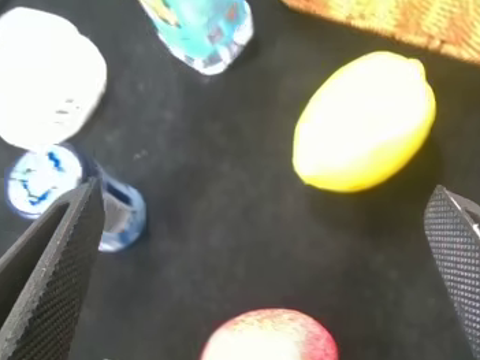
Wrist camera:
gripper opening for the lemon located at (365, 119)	9 cm.
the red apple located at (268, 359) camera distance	20 cm.
